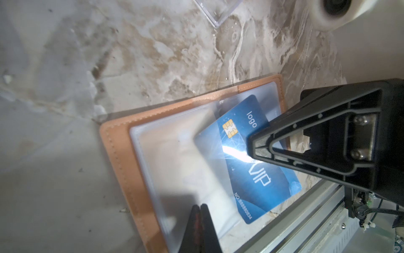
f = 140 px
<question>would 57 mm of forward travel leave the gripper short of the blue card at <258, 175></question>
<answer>Nope</answer>
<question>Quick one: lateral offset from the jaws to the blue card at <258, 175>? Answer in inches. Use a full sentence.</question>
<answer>Measured sideways from the fingers, the position of the blue card at <258, 175> is 2 in to the right.</answer>
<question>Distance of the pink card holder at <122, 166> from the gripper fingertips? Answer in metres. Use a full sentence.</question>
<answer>From the end effector fingertips to the pink card holder at <122, 166> it is 0.06 m.</answer>
